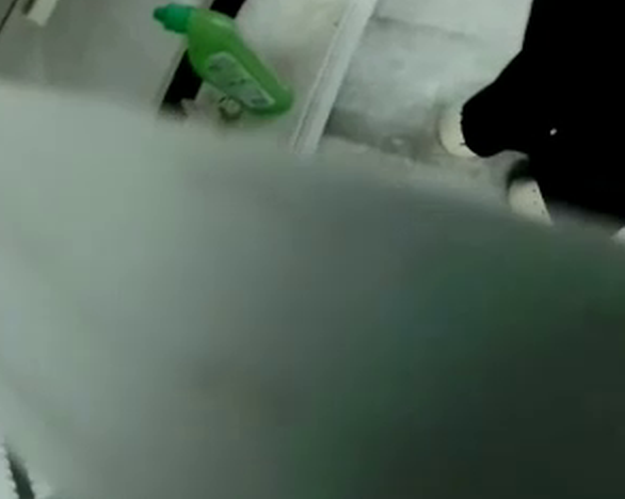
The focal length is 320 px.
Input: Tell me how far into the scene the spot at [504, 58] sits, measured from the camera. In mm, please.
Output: 559 mm
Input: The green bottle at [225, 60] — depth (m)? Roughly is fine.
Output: 0.39 m
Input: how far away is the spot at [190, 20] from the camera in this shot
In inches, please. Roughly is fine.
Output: 13 in
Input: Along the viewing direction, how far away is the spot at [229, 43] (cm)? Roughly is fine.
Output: 36 cm
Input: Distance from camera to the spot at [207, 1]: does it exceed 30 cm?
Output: yes
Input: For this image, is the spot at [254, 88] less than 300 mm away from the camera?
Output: no
